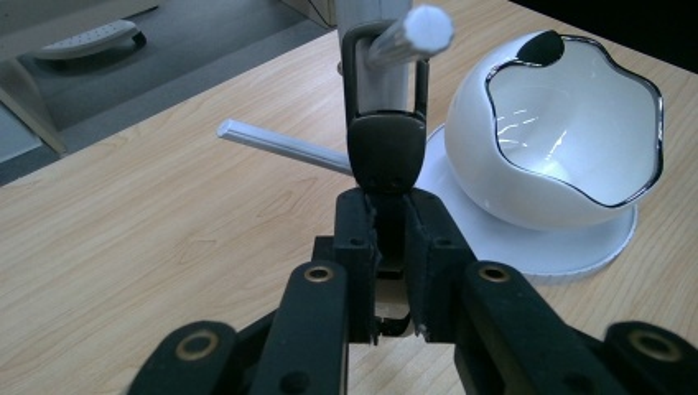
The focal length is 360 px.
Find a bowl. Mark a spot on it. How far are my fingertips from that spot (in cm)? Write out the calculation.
Where the fingertips would meet: at (379, 221), depth ≈ 11.4 cm
Bowl: at (555, 119), depth ≈ 27.3 cm
Ahead = object depth - fingertip depth = 27.3 - 11.4 = 15.9 cm
Right of the fingertips ≈ 14.9 cm
Down from the fingertips ≈ -6.8 cm
Total distance = √(ahead² + right² + down²) = √(15.9² + 14.9² + (-6.8)²) = 22.8 cm
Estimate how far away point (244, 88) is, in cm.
39.8
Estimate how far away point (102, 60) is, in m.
1.497
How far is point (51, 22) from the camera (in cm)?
101.0
